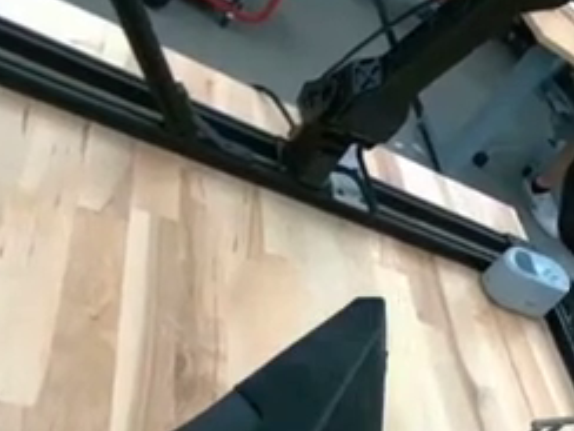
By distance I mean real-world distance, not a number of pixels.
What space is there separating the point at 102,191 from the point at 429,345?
0.344 metres

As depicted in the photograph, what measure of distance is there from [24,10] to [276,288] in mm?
371

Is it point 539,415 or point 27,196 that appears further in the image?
point 539,415

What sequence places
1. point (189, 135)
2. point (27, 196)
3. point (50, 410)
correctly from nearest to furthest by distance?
point (50, 410), point (27, 196), point (189, 135)

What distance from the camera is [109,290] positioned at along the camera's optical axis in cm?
60.7

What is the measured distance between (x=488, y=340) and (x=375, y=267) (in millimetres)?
153

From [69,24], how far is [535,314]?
2.018ft

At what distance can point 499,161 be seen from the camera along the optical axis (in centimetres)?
314.7

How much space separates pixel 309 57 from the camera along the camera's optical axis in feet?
9.483

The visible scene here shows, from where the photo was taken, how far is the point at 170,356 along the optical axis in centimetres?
59.3

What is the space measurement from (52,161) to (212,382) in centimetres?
23.2

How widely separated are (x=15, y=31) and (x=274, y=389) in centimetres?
72.7

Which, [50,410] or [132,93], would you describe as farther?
[132,93]

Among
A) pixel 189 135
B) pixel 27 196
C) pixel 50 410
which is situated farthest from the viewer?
pixel 189 135

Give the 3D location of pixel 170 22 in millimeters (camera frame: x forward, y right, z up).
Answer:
(2537, -362, 622)

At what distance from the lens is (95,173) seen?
69.2cm

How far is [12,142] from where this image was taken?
66.6cm

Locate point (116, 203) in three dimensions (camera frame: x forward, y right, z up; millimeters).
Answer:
(680, -140, 11)

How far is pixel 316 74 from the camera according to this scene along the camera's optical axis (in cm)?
285.1

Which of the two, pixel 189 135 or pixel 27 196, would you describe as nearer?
pixel 27 196

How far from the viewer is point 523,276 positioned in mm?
870

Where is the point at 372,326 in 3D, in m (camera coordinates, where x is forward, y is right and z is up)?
(0.094, 0.011, -0.014)

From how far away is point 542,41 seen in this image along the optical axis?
7.357 ft
